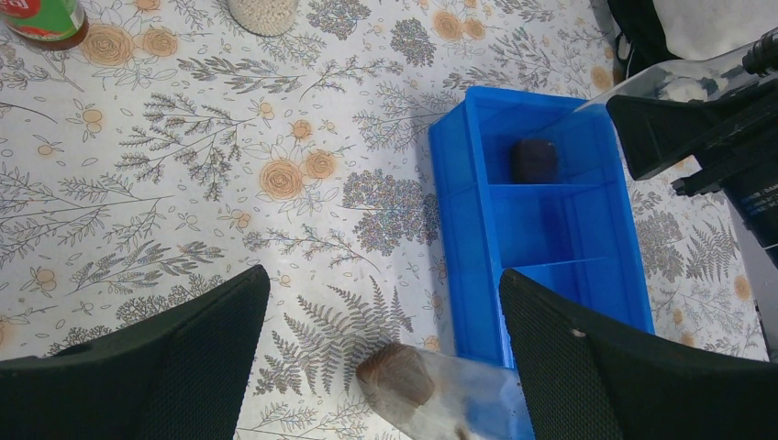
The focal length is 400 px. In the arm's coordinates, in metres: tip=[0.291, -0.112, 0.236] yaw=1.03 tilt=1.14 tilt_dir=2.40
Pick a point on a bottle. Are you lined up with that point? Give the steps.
Bottle: pixel (47, 22)
Going straight down, the gripper lands at: (288, 296)
Gap right in the picture ≈ -0.190 m
Gap up in the picture ≈ 0.192 m
Picture right, in the arm's axes = (cos(yaw), sin(yaw)) = (cos(1.03), sin(1.03)) = (0.515, 0.857)
Picture up, in the arm's axes = (-sin(yaw), cos(yaw)) = (-0.857, 0.515)
Move = gap right × picture right + gap up × picture up = -0.190 × (0.515, 0.857) + 0.192 × (-0.857, 0.515) = (-0.262, -0.064) m
Goal = tip + move = (0.291, -0.112) + (-0.262, -0.064) = (0.029, -0.176) m
Distance to move = √((-0.262)² + (-0.064)²) = 0.270 m
Lined up (within 0.02 m)? 0.270 ≥ 0.02, so no
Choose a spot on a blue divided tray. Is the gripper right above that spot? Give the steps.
Blue divided tray: pixel (552, 231)
Going straight down, the gripper lands at: (288, 296)
Gap right in the picture ≈ 0.314 m
Gap up in the picture ≈ 0.083 m
Picture right, in the arm's axes = (cos(yaw), sin(yaw)) = (cos(1.03), sin(1.03)) = (0.515, 0.857)
Picture up, in the arm's axes = (-sin(yaw), cos(yaw)) = (-0.857, 0.515)
Move = gap right × picture right + gap up × picture up = 0.314 × (0.515, 0.857) + 0.083 × (-0.857, 0.515) = (0.091, 0.312) m
Goal = tip + move = (0.291, -0.112) + (0.091, 0.312) = (0.382, 0.200) m
Distance to move = √(0.091² + 0.312²) = 0.325 m
Lined up (within 0.02 m)? 0.325 ≥ 0.02, so no
